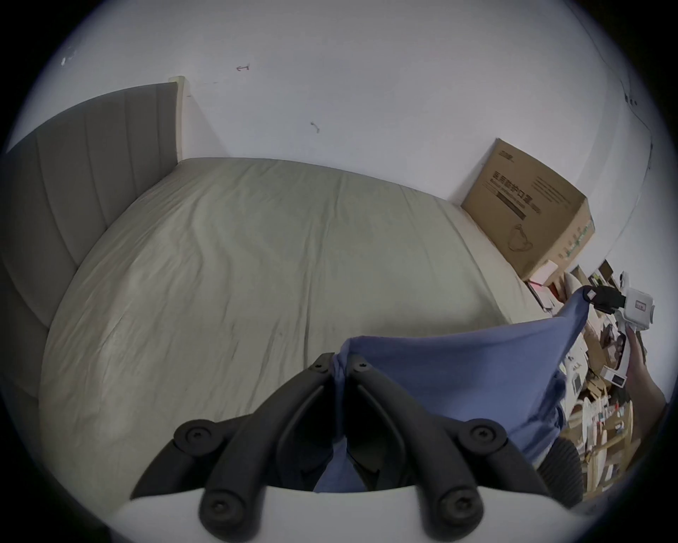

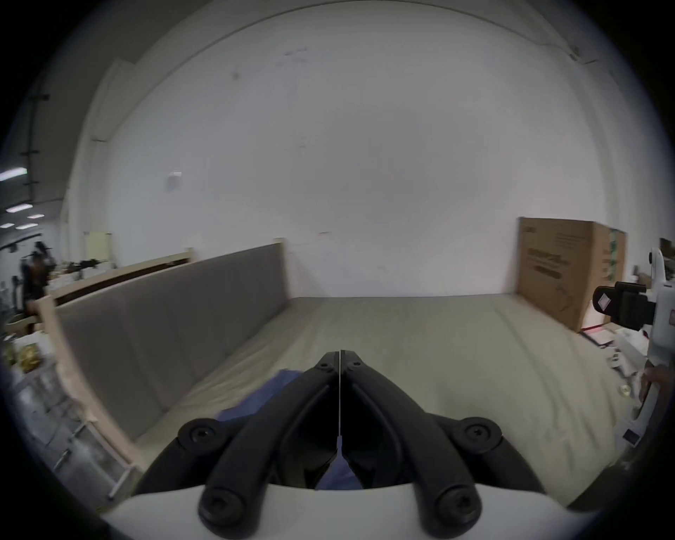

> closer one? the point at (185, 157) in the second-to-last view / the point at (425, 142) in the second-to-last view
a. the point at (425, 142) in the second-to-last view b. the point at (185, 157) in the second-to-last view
b
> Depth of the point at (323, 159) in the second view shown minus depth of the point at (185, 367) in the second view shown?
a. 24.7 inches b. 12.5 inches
a
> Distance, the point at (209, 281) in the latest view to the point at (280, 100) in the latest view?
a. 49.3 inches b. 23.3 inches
a
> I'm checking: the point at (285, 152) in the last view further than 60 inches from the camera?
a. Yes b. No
b
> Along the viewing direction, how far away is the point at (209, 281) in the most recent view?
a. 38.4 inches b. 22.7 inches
b
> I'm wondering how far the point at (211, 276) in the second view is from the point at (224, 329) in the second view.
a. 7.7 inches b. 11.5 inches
a
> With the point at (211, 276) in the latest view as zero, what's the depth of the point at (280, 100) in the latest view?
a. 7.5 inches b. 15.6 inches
b
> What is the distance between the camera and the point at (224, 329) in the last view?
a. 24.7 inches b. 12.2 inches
a
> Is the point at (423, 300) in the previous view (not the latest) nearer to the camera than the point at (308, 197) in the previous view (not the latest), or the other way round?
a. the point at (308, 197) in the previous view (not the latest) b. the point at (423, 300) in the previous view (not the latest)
b
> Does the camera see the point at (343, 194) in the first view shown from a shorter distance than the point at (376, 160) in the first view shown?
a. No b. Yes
b
